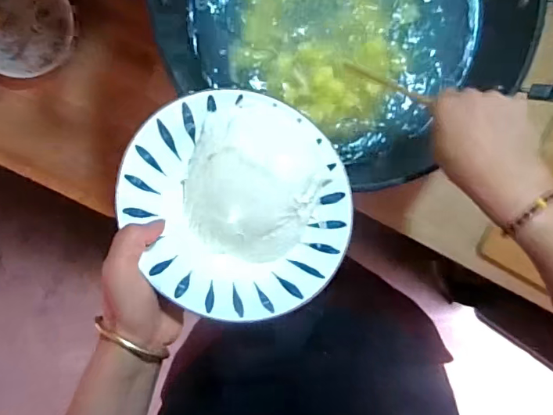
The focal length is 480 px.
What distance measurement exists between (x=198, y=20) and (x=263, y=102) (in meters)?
0.17

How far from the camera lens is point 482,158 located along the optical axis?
0.38m

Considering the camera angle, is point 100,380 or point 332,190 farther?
point 332,190

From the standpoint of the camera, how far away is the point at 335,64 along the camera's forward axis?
1.791 feet

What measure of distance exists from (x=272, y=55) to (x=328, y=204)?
0.21m

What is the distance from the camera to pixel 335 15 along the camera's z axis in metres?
0.54

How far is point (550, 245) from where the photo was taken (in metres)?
0.34

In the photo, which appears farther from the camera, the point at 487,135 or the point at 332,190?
the point at 332,190

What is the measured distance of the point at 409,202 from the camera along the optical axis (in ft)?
2.29

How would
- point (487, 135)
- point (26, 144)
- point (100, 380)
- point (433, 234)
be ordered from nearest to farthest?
point (100, 380), point (487, 135), point (433, 234), point (26, 144)

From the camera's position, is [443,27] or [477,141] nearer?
[477,141]

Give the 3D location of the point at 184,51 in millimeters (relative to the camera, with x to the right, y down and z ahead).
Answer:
(-99, -168, 528)

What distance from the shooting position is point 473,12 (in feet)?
1.77

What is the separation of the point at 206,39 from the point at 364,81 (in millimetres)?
182

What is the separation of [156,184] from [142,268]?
0.273 feet

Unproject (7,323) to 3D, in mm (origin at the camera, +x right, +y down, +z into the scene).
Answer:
(-907, 391, 1615)

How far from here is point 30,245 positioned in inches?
63.80

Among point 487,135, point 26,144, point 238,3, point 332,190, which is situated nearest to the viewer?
point 487,135

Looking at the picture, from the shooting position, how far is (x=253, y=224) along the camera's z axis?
1.363 feet

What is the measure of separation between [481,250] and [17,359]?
5.198ft

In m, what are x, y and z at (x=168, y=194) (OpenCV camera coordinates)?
(-0.094, -0.011, 0.421)

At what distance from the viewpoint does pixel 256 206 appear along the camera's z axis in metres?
0.41

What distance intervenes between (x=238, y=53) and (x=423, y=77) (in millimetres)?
211
